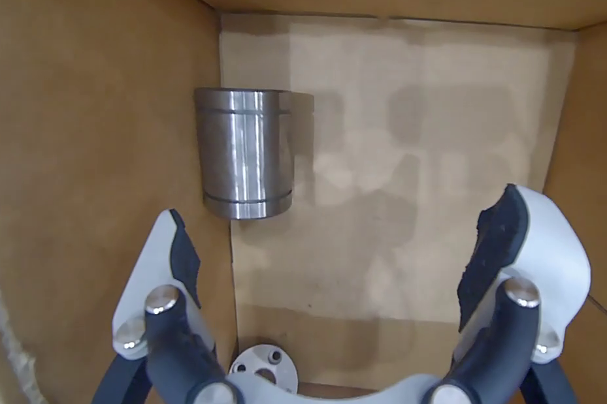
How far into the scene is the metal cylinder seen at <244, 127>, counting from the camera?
Approximately 0.160 m.
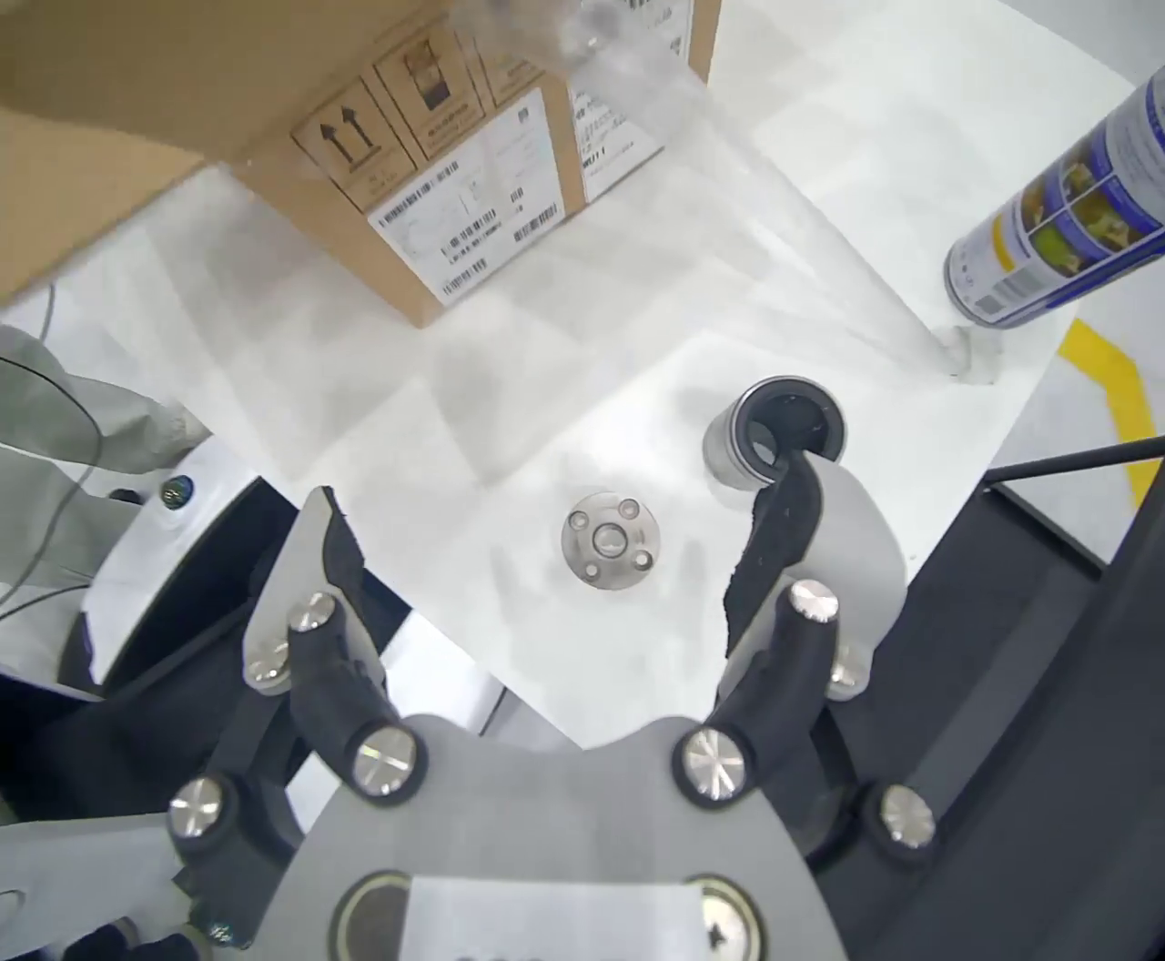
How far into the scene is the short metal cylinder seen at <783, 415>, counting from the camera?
Approximately 0.217 m.
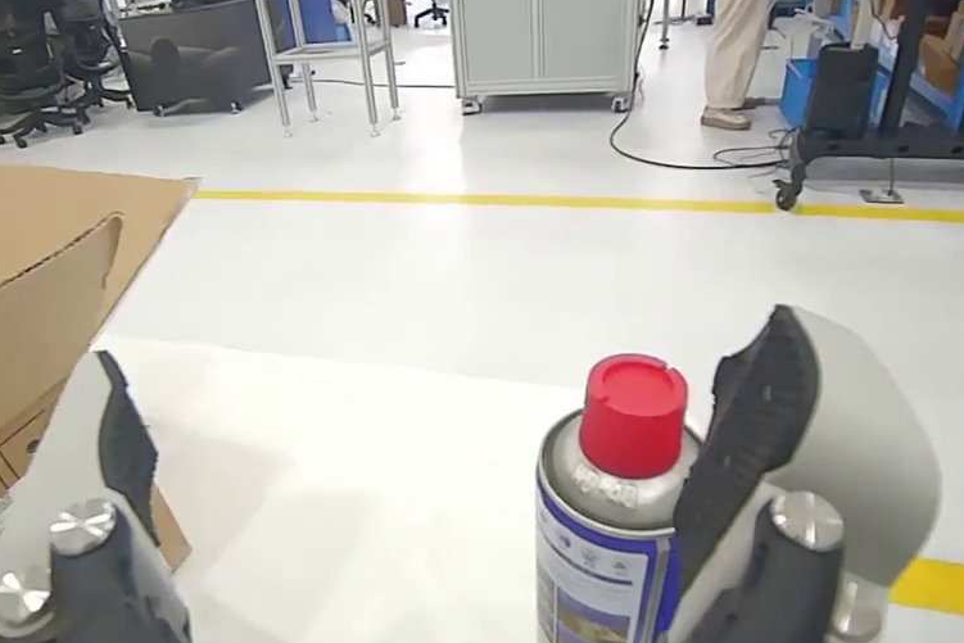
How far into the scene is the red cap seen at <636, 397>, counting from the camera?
Approximately 0.196 m.
